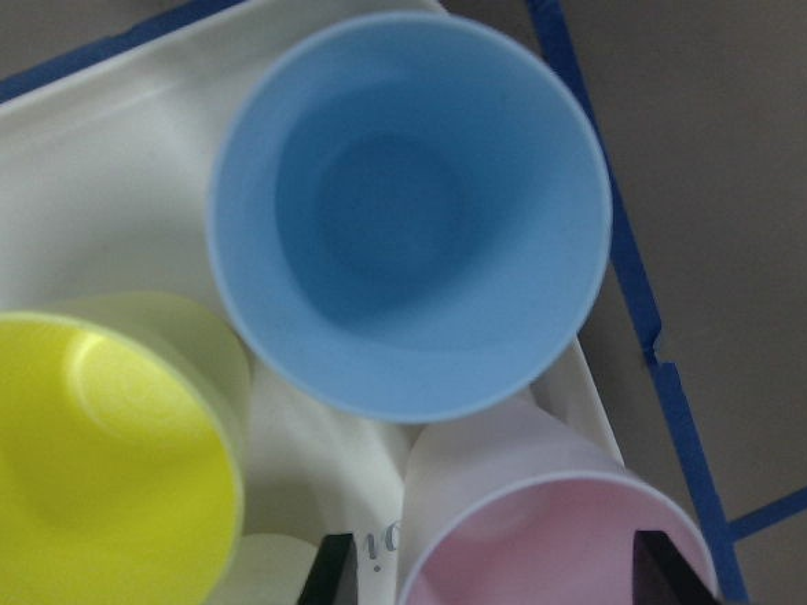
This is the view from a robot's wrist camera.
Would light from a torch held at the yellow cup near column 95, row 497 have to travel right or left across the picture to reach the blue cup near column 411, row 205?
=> Right
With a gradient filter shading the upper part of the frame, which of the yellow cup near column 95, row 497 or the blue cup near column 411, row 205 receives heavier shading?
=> The blue cup
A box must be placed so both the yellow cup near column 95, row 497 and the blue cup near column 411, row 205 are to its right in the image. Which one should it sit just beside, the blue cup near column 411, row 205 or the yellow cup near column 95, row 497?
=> The yellow cup
